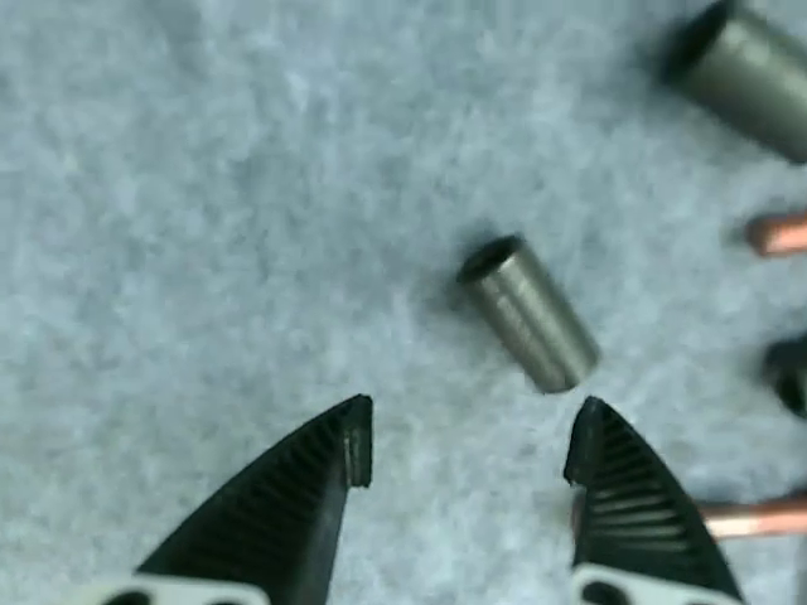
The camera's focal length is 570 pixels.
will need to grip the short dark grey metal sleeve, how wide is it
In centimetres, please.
about 1.7cm

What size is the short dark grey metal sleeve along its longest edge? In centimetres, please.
about 3.8cm

